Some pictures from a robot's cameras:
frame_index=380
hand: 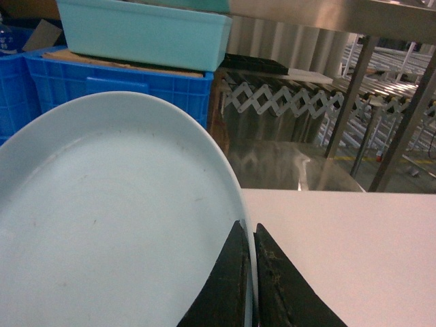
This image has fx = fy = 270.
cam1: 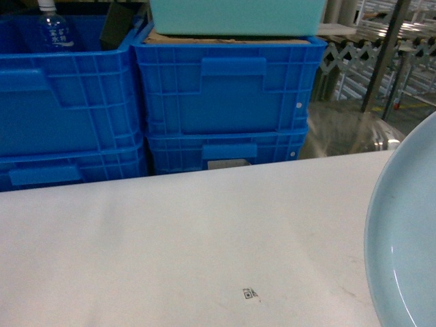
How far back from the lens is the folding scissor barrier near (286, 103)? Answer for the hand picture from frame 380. 1510 mm
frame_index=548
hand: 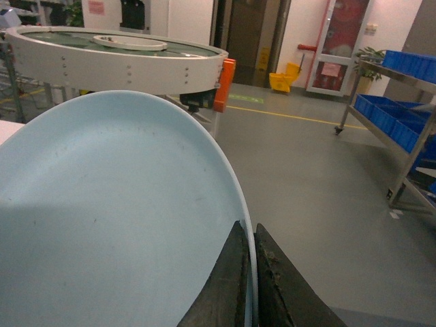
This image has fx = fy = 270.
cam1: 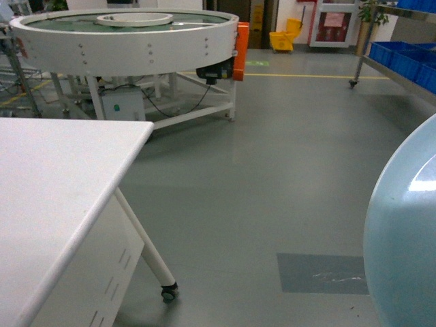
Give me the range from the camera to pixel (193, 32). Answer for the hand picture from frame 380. 505 mm
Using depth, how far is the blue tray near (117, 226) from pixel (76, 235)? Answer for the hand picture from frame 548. 22 mm
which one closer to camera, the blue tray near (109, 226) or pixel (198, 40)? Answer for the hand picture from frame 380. the blue tray near (109, 226)
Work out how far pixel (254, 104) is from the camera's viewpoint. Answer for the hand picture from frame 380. 1474 mm
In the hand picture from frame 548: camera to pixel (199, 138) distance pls 123 mm
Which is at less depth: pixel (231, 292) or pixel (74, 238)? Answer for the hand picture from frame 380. pixel (231, 292)
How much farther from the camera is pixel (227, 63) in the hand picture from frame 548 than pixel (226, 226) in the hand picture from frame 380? 1979 mm
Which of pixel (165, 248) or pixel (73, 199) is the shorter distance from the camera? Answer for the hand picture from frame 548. pixel (165, 248)
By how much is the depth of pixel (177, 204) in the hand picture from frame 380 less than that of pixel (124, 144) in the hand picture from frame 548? 20 mm
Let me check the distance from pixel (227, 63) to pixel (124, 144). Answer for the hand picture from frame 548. 2102 mm
